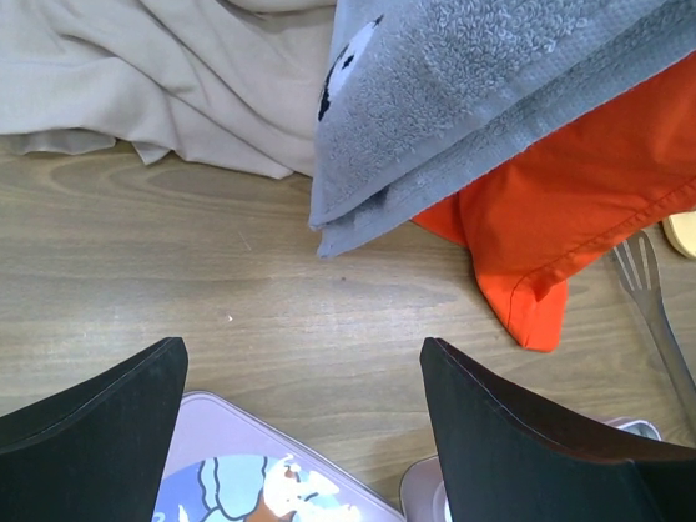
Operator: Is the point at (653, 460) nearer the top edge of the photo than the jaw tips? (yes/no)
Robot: no
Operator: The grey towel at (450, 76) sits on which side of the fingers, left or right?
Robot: right
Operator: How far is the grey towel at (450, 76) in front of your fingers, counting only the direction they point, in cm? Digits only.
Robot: 4.1
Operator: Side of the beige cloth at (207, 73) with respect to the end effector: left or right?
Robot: left
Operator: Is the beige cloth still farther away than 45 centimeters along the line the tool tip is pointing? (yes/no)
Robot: no
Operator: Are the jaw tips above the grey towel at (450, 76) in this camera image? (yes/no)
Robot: no
